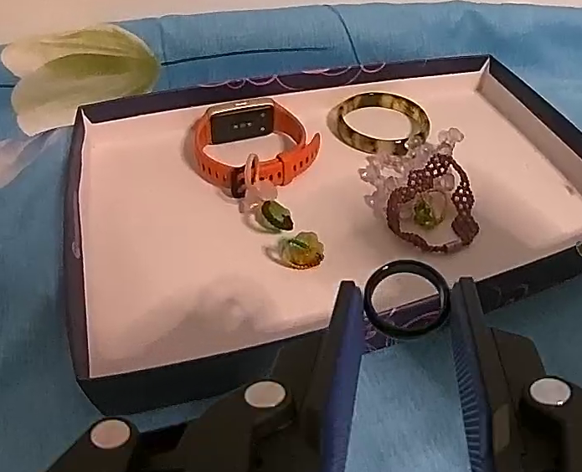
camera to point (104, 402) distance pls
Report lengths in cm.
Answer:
18.3cm.
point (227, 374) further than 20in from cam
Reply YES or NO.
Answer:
NO.
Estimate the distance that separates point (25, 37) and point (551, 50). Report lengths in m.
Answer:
0.466m.
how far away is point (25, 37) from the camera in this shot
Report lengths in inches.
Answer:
13.3in.
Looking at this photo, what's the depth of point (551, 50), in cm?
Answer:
42.3cm.
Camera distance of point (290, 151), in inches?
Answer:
11.1in.
